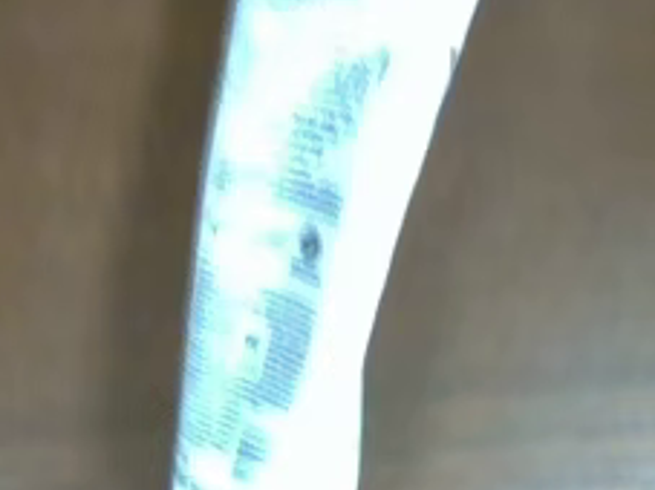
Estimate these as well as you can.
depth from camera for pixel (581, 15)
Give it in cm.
I'd estimate 25.8 centimeters.
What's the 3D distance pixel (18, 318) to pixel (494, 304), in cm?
About 13.6 centimeters, straight-line.
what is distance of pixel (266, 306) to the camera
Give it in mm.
The camera is 231 millimeters from pixel (266, 306).
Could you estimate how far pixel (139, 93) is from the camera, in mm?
260 millimeters.
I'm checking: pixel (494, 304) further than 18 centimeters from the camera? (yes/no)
Yes
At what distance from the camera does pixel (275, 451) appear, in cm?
Pixel (275, 451) sits about 23.4 centimeters away.
